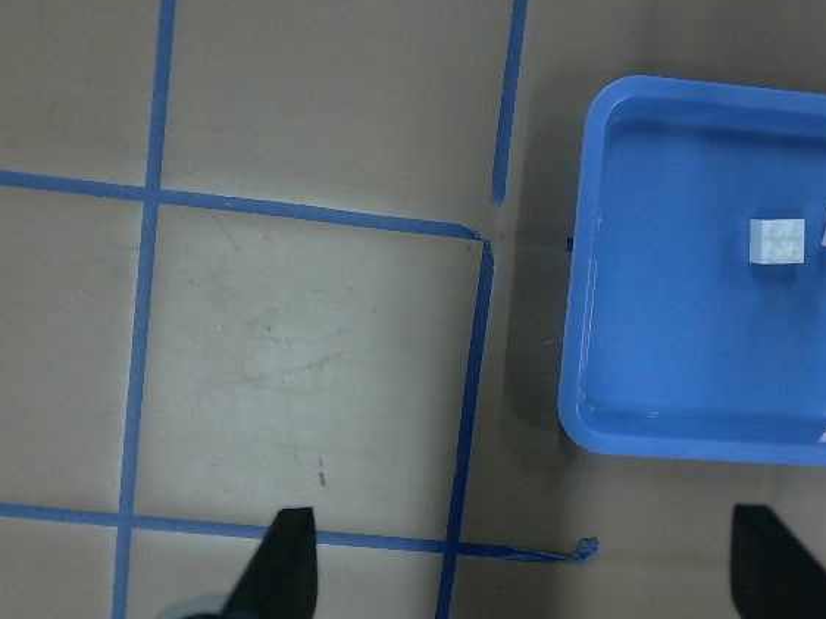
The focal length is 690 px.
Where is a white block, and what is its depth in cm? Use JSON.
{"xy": [775, 240], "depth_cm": 47.7}
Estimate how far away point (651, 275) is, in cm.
49.0
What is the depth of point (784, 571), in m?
0.111
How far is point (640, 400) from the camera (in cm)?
49.7
